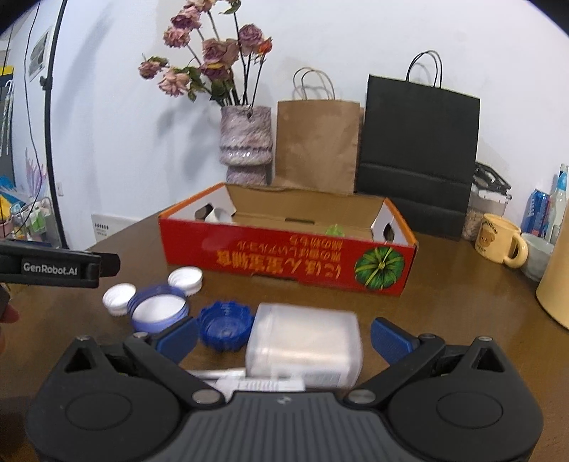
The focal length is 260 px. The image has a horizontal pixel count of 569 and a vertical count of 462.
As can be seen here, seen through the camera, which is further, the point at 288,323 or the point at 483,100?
the point at 483,100

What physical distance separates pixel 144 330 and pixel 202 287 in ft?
0.32

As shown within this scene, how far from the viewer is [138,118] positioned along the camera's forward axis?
0.76m

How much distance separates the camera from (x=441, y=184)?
473mm

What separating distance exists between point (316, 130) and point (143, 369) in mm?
606

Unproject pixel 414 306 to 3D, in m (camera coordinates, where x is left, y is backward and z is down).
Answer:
(-0.157, -0.292, 0.061)

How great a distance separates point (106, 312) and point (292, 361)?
8.95 inches

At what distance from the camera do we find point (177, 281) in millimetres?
289

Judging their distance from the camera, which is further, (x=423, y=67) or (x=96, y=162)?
(x=96, y=162)

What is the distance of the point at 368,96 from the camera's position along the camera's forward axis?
0.46 meters

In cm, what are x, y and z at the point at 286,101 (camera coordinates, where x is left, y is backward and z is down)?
(-0.3, -57.4, -38.5)

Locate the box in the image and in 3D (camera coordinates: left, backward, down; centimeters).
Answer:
(288, 258), at (-0.3, -31.2, 0.2)

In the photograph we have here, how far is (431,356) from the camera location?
0.07 metres

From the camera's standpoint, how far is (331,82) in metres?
0.55

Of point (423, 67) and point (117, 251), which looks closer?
point (117, 251)

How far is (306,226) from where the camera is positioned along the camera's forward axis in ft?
1.66

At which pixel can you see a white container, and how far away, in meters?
(304, 350), 0.179 meters

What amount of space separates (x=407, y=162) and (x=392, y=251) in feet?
1.01

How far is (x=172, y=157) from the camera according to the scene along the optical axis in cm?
78.5
